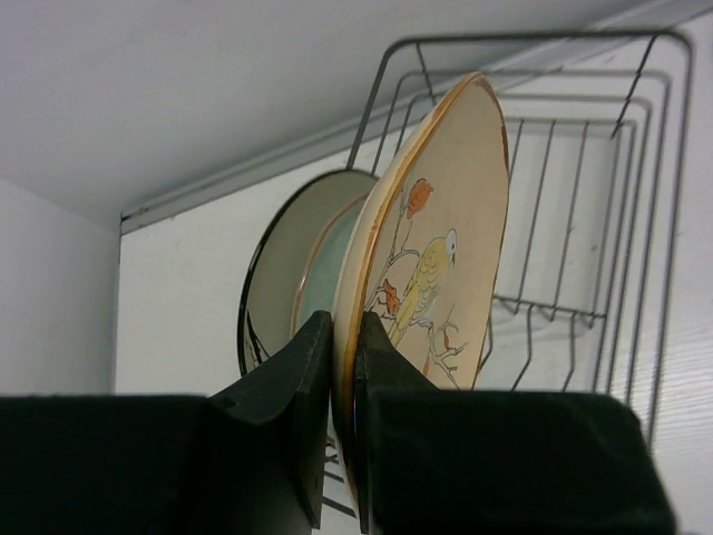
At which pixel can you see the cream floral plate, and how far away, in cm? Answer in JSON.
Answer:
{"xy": [429, 256], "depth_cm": 19.9}

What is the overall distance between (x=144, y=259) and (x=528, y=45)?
0.550 meters

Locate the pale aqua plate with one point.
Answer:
(329, 280)

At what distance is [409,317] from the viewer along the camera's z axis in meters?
0.193

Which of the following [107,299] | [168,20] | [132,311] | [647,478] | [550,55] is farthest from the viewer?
[107,299]

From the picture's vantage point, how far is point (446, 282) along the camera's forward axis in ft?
0.722

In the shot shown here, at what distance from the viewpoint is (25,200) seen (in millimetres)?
609

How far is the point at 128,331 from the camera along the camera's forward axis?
0.554 meters

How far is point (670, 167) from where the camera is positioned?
0.396 meters

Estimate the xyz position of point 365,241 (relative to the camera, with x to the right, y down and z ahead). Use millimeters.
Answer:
(2, -10, 132)

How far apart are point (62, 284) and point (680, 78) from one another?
80.1cm

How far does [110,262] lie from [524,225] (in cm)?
64.9

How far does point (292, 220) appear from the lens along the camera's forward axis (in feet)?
0.880

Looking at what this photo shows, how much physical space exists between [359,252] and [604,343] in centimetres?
32.3

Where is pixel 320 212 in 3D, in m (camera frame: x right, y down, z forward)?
(-0.025, -0.039, 0.279)

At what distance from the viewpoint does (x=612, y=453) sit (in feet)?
0.103

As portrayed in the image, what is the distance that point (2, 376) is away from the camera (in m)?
0.520

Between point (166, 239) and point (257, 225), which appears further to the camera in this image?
point (166, 239)

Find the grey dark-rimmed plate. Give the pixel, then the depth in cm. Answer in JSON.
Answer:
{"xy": [294, 256], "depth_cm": 26.5}

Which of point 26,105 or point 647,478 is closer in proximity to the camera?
point 647,478
